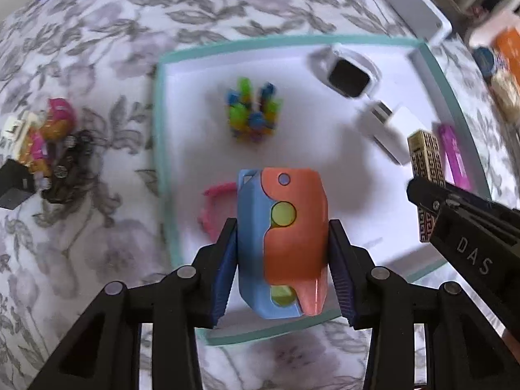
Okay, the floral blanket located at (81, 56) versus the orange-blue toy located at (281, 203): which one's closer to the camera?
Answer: orange-blue toy
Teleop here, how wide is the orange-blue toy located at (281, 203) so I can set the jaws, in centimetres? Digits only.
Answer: 3.9
